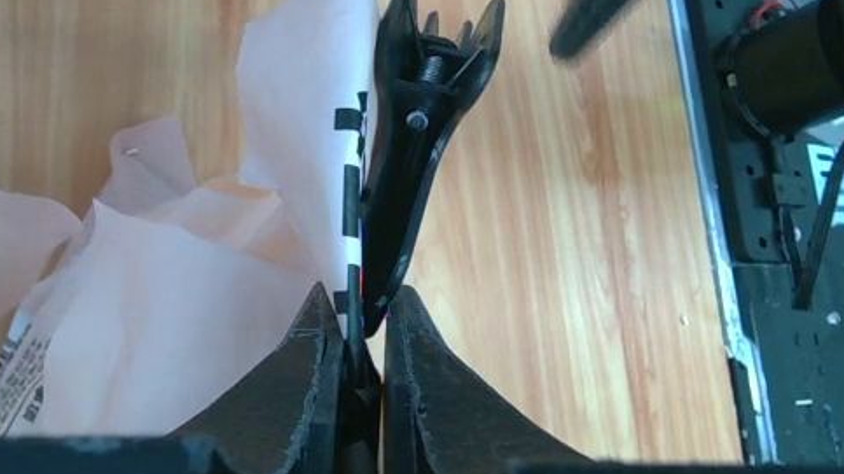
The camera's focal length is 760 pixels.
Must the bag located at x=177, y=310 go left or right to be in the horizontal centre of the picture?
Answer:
Right
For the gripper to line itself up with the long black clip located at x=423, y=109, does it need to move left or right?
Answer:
Right
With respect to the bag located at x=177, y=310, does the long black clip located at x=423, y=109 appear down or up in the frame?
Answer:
Up
